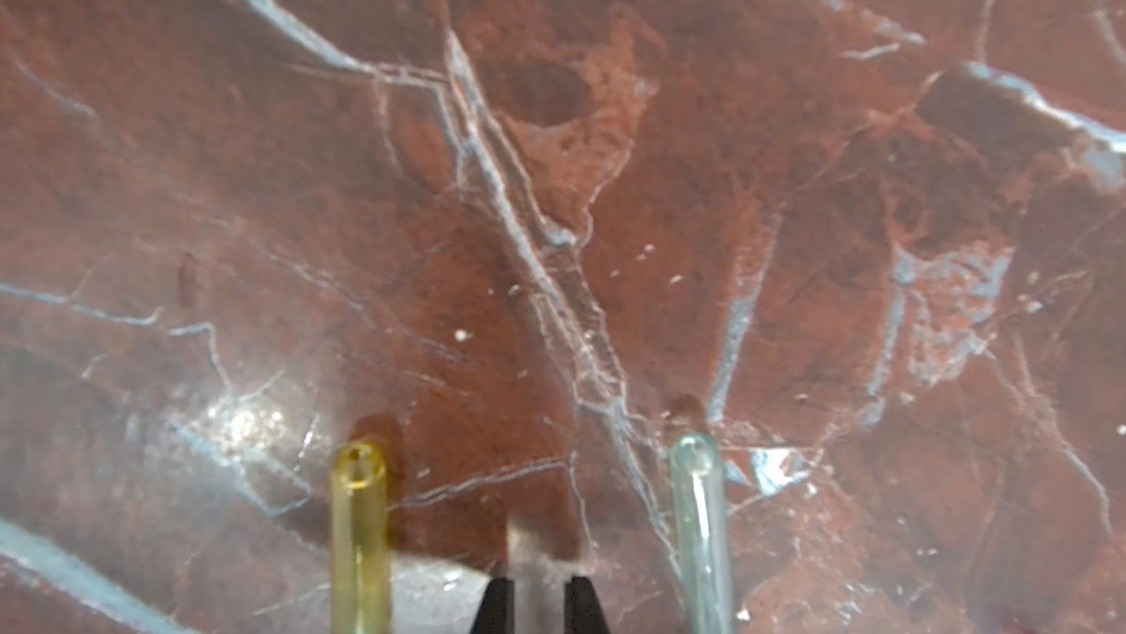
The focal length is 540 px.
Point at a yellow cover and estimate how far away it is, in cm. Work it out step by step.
Pixel: (361, 580)
Edges: (330, 578), (390, 578)
Span in the image = 390 - 330 = 60 px
Actual span ≈ 1.0 cm
Distance from the camera = focal length · actual span / span in the image = 540 · 1.0 / 60 = 9.0 cm
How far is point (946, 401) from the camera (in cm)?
10.5
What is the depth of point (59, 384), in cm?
8.3
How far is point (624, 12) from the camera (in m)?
0.079
